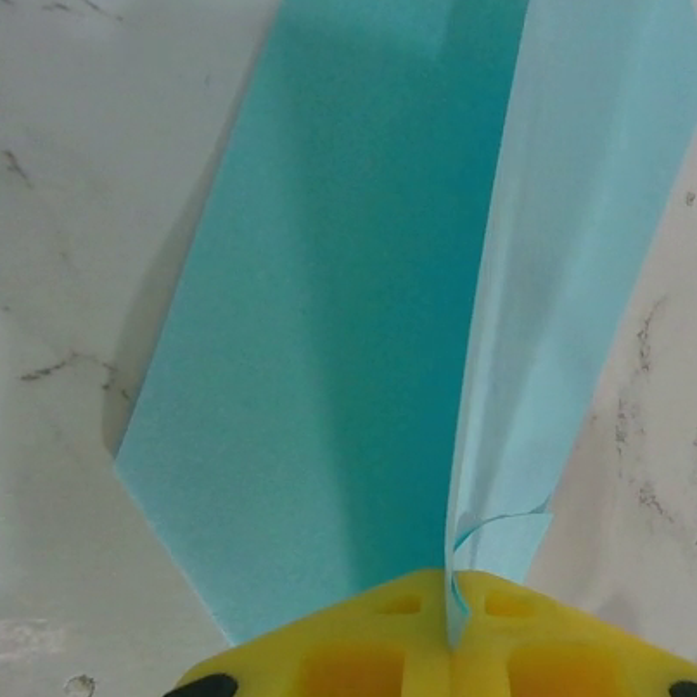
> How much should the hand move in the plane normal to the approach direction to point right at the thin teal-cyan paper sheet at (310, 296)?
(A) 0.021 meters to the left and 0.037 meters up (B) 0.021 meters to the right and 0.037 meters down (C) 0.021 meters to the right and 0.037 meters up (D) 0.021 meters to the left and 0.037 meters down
A
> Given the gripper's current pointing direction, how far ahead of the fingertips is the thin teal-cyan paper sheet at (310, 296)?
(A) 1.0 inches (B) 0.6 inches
A
